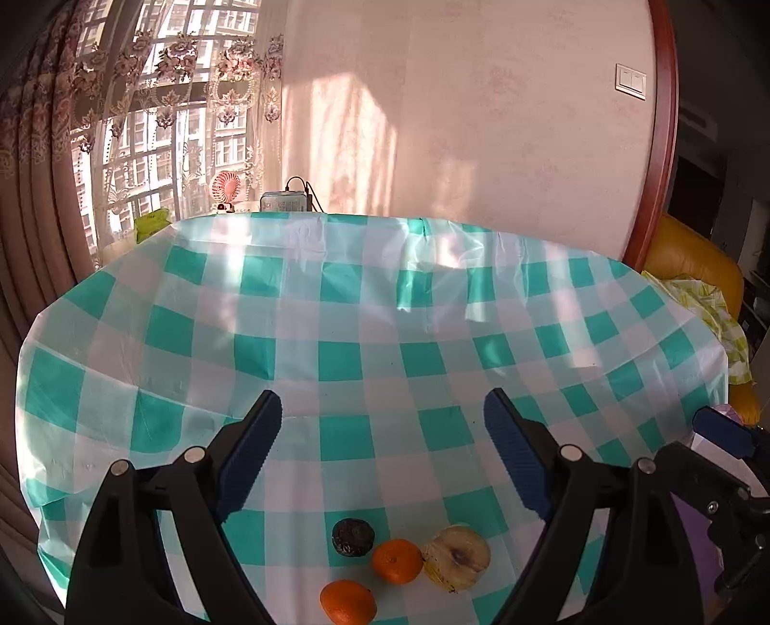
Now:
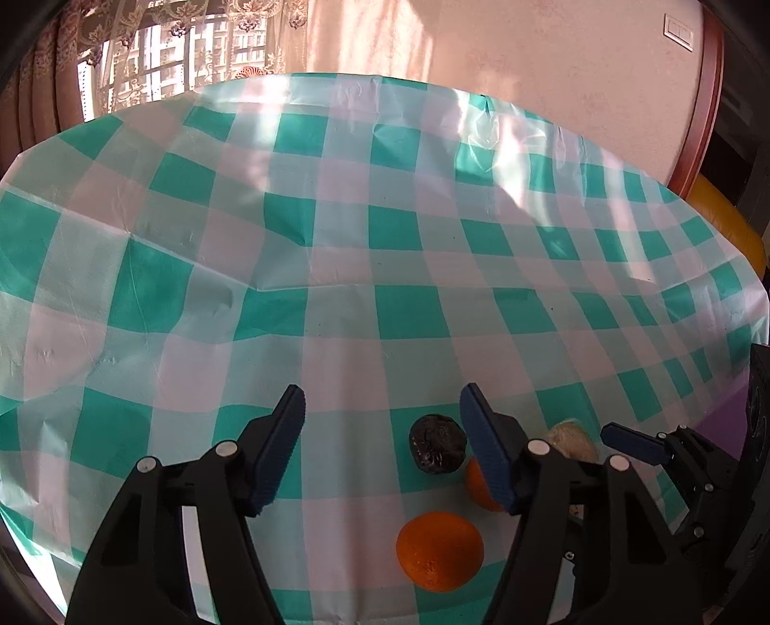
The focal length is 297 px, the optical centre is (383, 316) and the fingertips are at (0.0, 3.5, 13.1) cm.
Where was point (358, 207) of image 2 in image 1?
[310, 344]
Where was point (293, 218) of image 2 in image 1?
[258, 356]
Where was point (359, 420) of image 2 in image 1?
[303, 518]
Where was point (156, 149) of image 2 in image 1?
[145, 303]
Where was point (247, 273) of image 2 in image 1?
[224, 407]
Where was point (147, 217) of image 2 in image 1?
[147, 372]
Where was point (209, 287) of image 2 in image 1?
[197, 419]
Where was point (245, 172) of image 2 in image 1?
[217, 316]
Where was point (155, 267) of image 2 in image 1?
[157, 410]
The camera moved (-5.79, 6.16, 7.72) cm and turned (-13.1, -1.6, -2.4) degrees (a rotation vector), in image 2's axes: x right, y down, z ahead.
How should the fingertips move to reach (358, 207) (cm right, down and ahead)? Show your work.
Same point in image 1: (310, 344)
Lens distortion: too large to triangulate
Estimated depth ~ 30.4 cm
Right of the camera ~ -2.7 cm
Down from the camera ~ -11.6 cm
Offset = (right, down, depth) - fingertips = (-2.7, -11.6, 30.4) - (0.0, 3.5, 13.1) = (-2.7, -15.1, 17.3) cm
Would the fingertips close on that exact spot? no
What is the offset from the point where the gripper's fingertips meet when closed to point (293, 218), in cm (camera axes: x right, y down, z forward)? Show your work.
Same point in image 1: (258, 356)
Lens distortion: too large to triangulate
Estimated depth ~ 28.0 cm
Right of the camera ~ -9.1 cm
Down from the camera ~ -9.8 cm
Offset = (right, down, depth) - fingertips = (-9.1, -9.8, 28.0) - (0.0, 3.5, 13.1) = (-9.1, -13.3, 14.9) cm
Would the fingertips close on that exact spot? no
